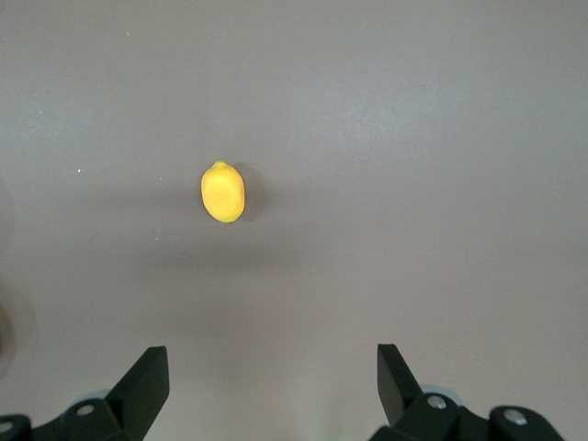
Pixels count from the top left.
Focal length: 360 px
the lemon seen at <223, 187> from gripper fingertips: 0.365 meters.
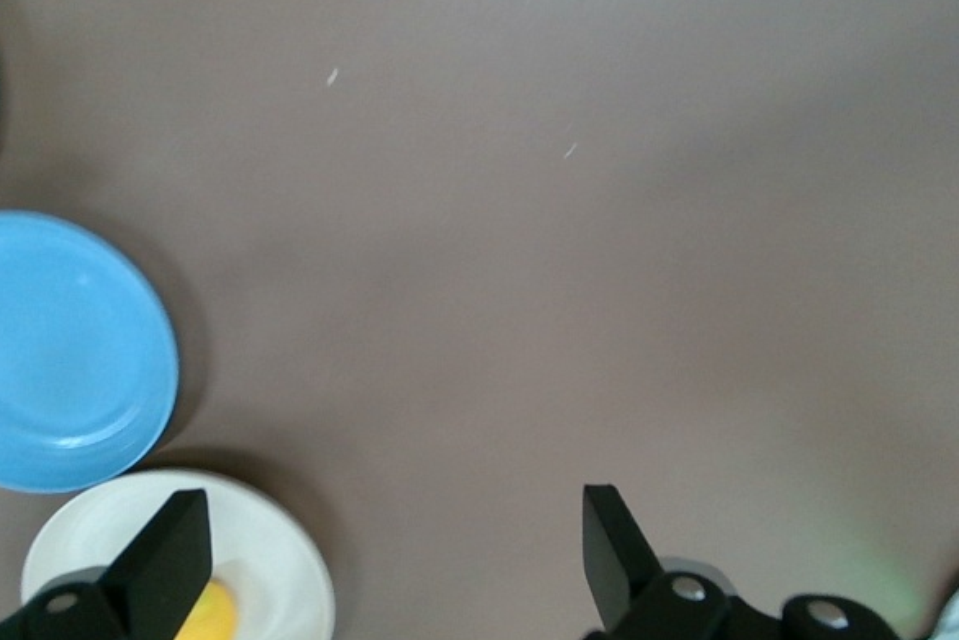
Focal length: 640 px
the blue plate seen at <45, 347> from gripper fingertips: 0.372 meters.
